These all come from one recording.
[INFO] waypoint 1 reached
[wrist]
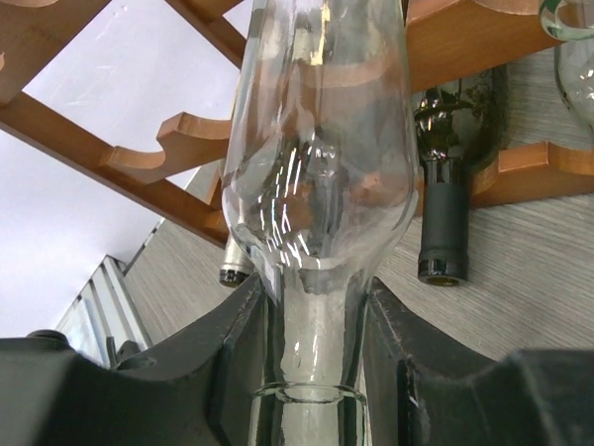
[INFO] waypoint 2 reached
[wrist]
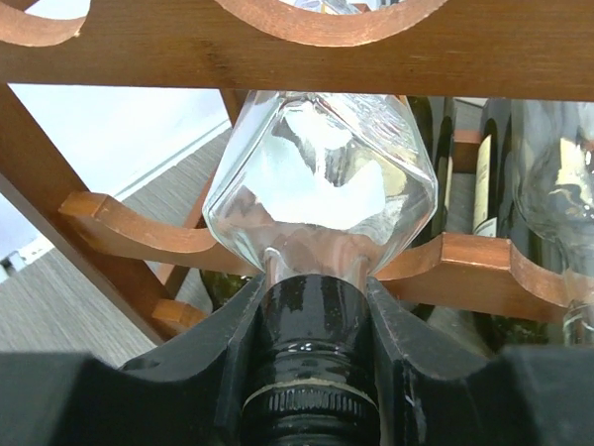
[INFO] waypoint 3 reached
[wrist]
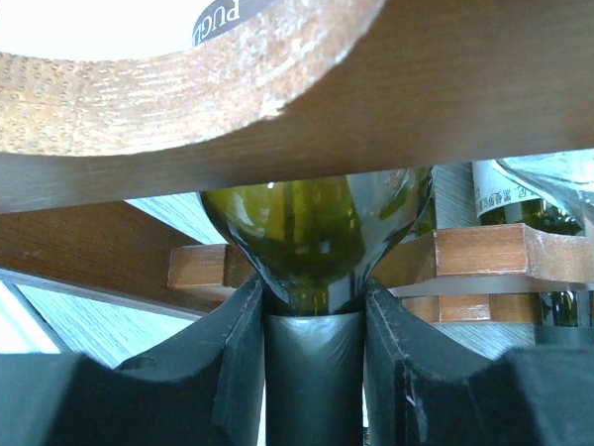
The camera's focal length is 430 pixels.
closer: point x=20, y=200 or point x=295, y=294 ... Point x=20, y=200
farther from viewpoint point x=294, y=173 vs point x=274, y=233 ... Point x=274, y=233
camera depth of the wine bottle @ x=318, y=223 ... 94 mm
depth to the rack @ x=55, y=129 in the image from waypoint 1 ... 339 mm
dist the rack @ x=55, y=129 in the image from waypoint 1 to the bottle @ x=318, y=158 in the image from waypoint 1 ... 296 mm
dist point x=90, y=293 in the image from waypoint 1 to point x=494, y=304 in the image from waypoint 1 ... 577 mm
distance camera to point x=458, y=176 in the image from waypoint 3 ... 263 mm
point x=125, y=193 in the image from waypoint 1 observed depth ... 381 mm
